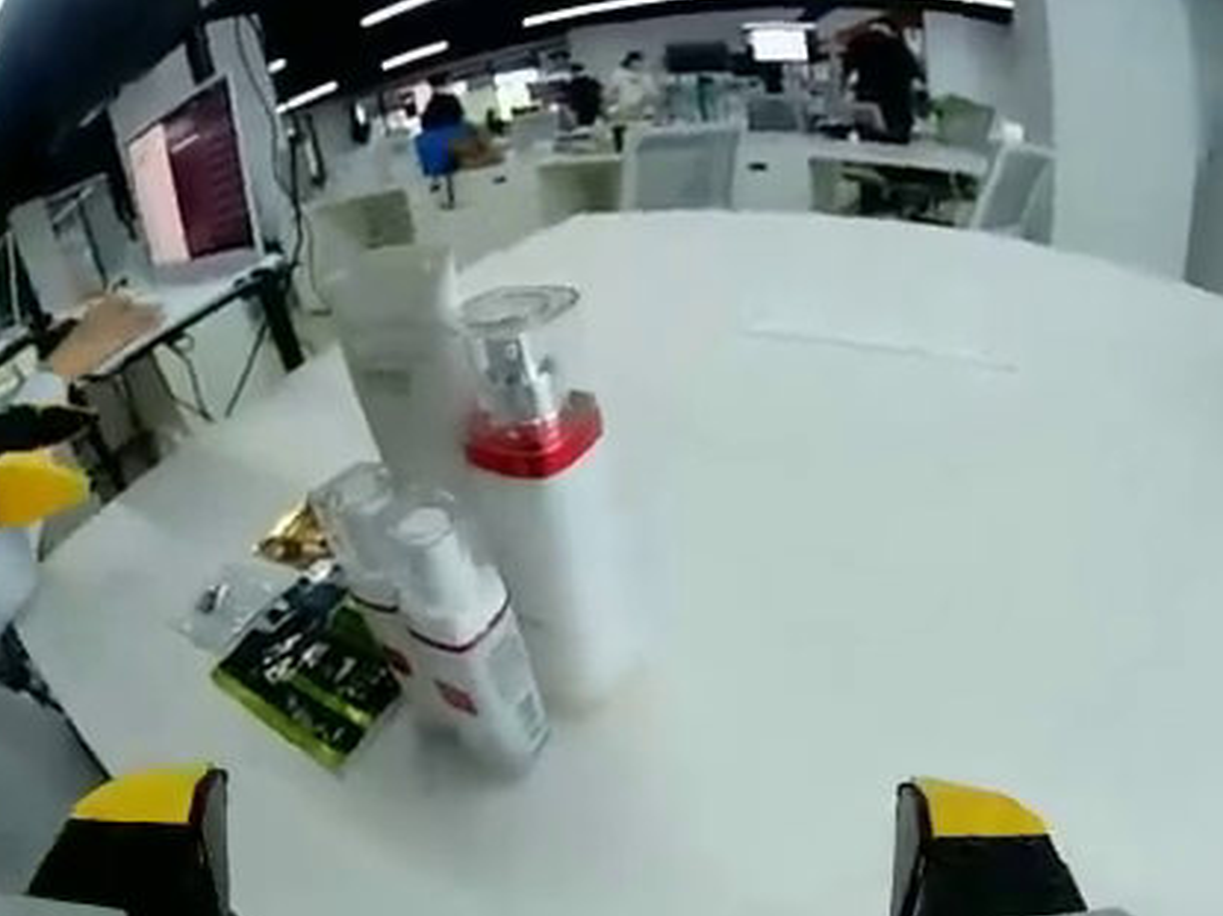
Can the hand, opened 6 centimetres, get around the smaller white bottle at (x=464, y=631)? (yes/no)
yes
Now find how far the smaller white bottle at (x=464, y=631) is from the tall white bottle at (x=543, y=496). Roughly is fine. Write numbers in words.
five centimetres
